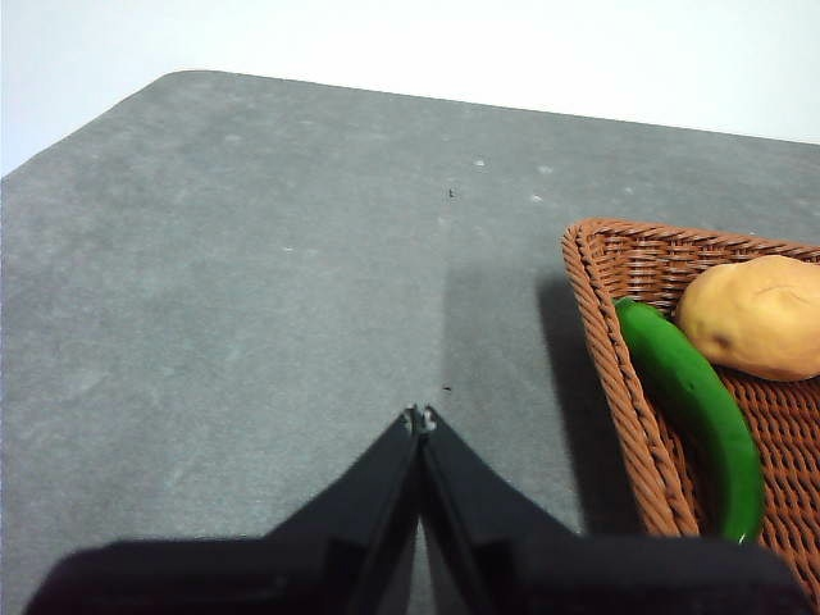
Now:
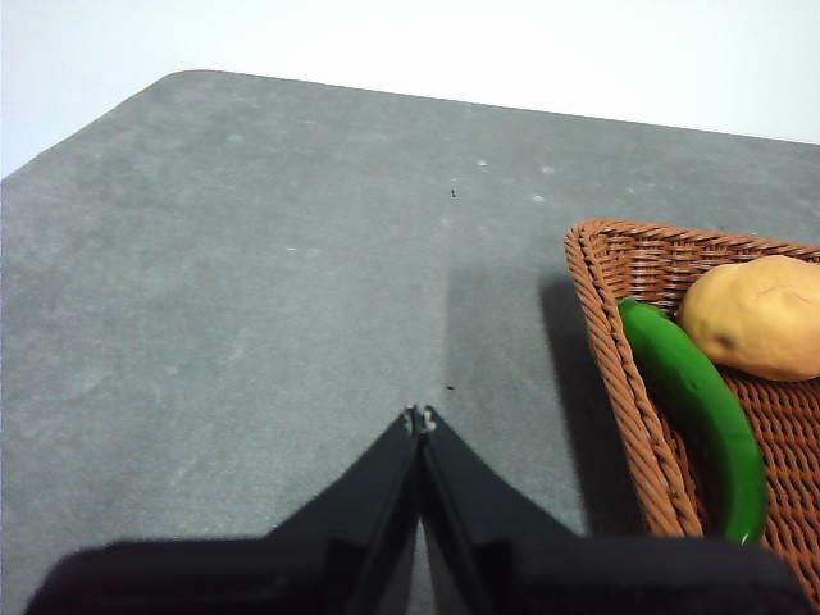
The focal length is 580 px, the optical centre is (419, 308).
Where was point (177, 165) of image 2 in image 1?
[174, 166]
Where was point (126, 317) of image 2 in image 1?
[122, 318]
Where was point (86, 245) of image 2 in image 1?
[83, 246]
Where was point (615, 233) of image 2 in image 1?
[613, 233]
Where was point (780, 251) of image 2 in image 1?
[778, 251]
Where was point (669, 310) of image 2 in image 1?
[666, 310]
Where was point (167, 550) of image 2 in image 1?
on the gripper
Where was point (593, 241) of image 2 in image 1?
[591, 241]
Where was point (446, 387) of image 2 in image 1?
[443, 388]
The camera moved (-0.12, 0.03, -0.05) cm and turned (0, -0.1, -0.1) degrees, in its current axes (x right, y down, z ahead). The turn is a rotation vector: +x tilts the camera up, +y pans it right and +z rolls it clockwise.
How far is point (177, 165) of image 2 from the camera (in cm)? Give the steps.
Match in image 1: (174, 166)
Lens distortion: small
Corrected for the turn = (174, 166) rotated by (0, 0.1, 0.1) degrees = (175, 166)
Shift in x = 175 - 177 = -2 px, too small to triangulate
Depth by eye: about 49.1 cm
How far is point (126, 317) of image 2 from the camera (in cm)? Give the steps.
Match in image 1: (122, 318)
Lens distortion: small
Corrected for the turn = (122, 318) rotated by (0, 0.1, 0.1) degrees = (123, 317)
Shift in x = 123 - 126 = -3 px, too small to triangulate
Depth by eye: about 32.7 cm
